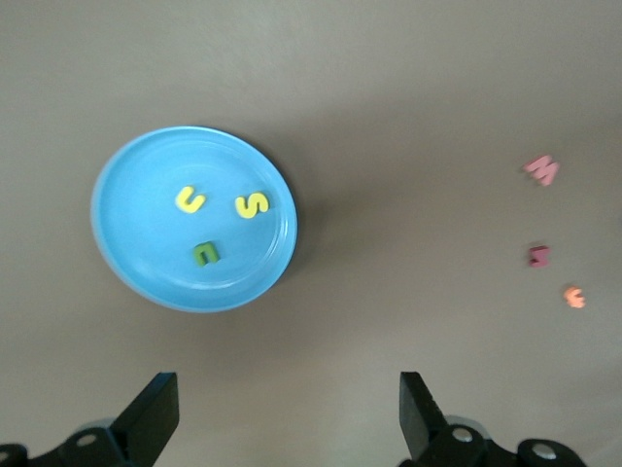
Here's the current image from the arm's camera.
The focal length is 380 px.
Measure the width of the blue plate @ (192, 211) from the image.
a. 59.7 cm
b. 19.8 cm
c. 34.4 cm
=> b
